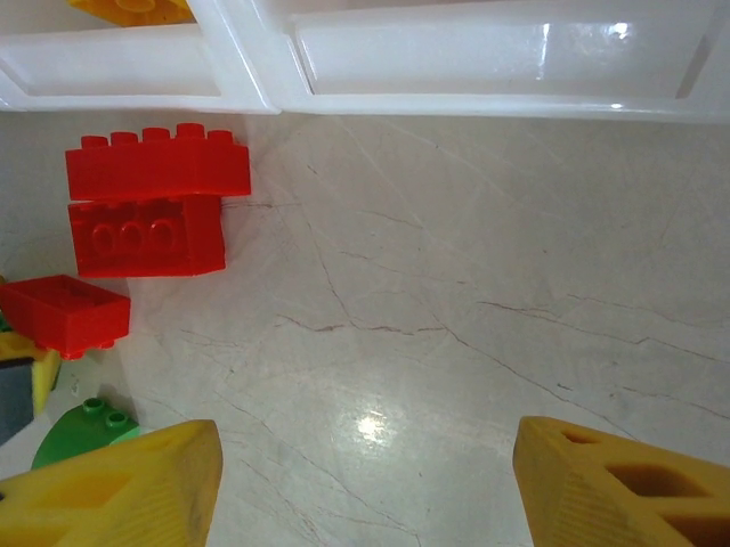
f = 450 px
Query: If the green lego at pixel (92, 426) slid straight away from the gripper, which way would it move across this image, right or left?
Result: left
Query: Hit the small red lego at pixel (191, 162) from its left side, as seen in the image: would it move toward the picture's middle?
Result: yes
